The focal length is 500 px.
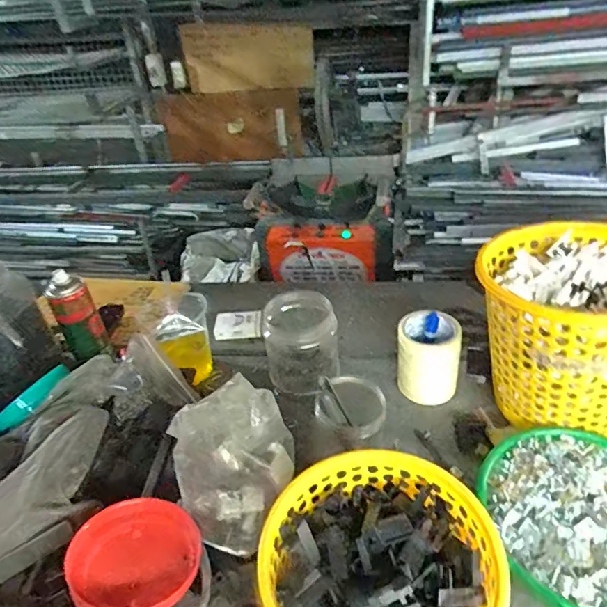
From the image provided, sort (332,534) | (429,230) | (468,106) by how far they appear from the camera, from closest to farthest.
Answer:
(332,534) → (429,230) → (468,106)

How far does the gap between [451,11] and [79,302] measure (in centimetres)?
142.3

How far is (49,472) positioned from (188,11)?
1908mm

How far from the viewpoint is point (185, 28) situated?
2036 millimetres

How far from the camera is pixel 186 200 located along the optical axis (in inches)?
86.85

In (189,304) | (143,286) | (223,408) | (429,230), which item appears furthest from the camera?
(429,230)

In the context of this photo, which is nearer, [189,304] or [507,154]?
[189,304]

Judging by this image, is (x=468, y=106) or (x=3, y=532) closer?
(x=3, y=532)

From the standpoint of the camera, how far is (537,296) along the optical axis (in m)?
0.64

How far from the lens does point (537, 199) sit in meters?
1.74

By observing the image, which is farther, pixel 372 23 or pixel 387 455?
pixel 372 23

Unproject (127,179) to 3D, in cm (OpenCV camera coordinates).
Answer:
(-74.0, -52.0, 209.2)

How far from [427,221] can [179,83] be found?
1.33 metres

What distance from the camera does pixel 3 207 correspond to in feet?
6.27

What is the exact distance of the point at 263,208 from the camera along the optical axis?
2.04 m

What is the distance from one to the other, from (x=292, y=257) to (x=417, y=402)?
1.21 metres

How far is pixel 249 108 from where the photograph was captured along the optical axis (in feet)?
7.92

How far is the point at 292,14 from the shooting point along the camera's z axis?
6.893 ft

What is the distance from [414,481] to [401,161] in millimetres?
1801

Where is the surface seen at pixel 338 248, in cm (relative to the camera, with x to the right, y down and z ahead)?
(13.7, -21.5, 193.3)

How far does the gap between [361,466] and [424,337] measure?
1.084 ft

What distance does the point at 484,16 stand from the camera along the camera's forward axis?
60.51 inches

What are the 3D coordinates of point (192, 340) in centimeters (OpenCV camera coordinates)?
(-19.3, 6.5, 86.2)
